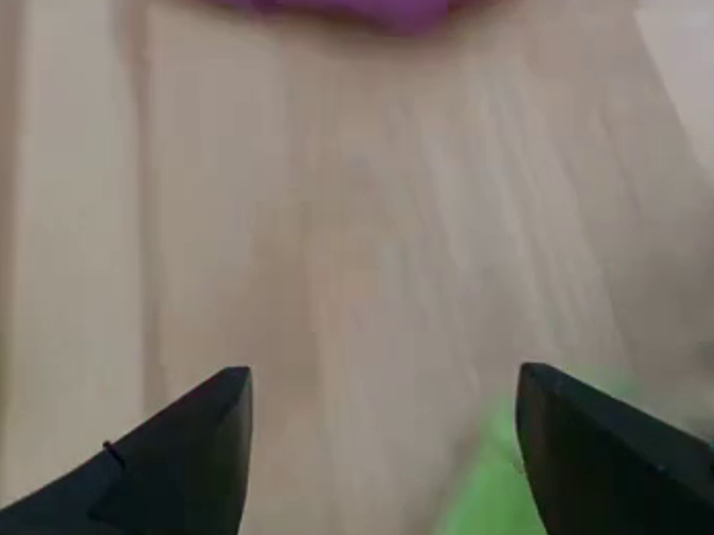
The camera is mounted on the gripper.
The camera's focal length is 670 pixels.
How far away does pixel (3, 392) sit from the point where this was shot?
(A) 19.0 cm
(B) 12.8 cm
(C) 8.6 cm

(A)

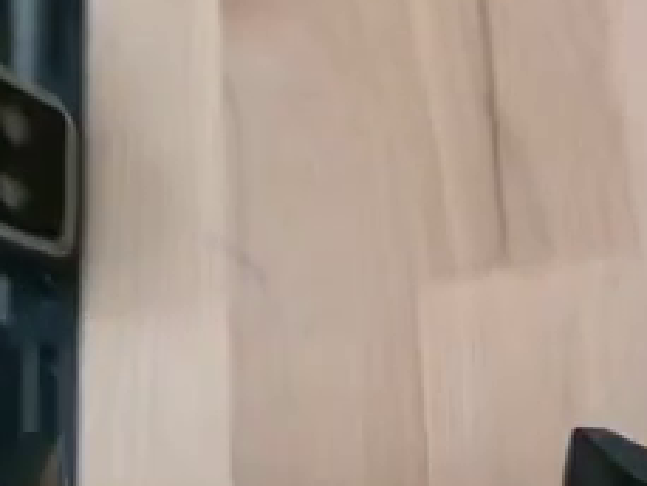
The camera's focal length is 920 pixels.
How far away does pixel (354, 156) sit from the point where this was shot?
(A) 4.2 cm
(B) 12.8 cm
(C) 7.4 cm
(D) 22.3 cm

(D)

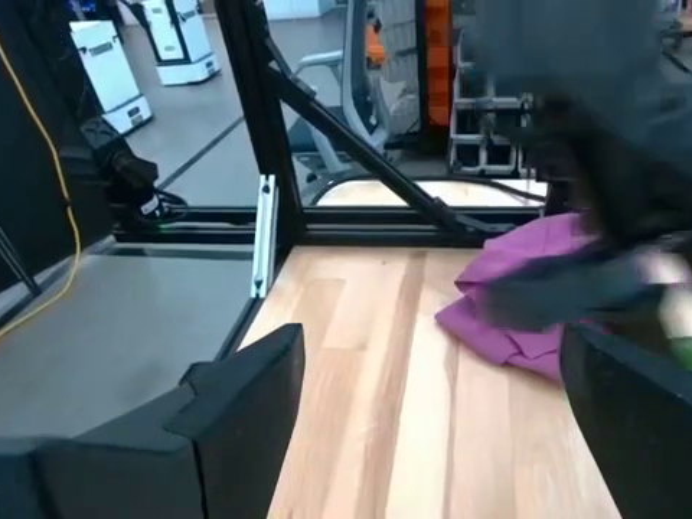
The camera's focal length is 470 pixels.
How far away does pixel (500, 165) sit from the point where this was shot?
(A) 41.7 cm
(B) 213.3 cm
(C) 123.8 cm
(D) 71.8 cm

(B)

